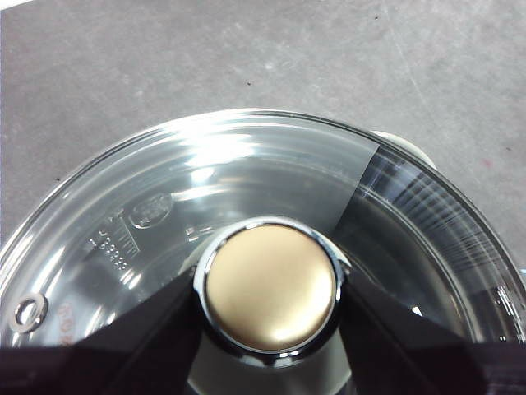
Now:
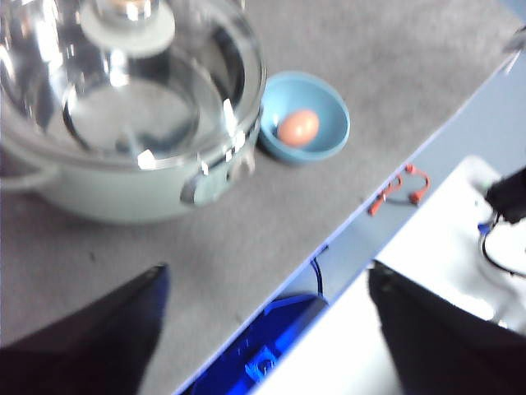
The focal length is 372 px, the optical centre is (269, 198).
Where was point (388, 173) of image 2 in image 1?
out of view
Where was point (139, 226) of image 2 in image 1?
out of view
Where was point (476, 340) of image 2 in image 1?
on the gripper
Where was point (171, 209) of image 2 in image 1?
out of view
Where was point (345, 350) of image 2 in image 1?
out of view
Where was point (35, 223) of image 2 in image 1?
out of view
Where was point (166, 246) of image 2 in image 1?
out of view
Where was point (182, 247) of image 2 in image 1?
out of view
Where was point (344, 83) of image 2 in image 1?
out of view
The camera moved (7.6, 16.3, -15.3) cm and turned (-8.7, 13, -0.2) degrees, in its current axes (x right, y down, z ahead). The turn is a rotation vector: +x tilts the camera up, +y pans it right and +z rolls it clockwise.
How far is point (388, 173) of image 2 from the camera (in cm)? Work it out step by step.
Same point in image 1: out of view, so can't triangulate
Estimated depth ≈ 50.2 cm
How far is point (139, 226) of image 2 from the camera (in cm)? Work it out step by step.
Same point in image 1: out of view, so can't triangulate
Estimated depth ≈ 39.4 cm
